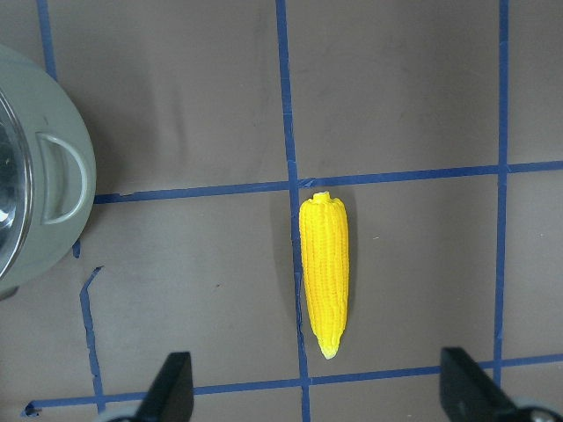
Prompt: camera to the surface at [75, 152] longer than camera to the surface at [159, 24]? (Y/N)
Response: N

Prompt: Check whether the distance from the camera to the surface at [350, 388] exceeds 30 centimeters. (Y/N)
Response: Y

Prompt: Is the surface at [26, 122] more than 60 centimeters from where the picture was taken? (Y/N)
Response: N

Prompt: Has the surface at [510, 322] got more than 90 centimeters of space between it and the camera? (Y/N)
Response: N

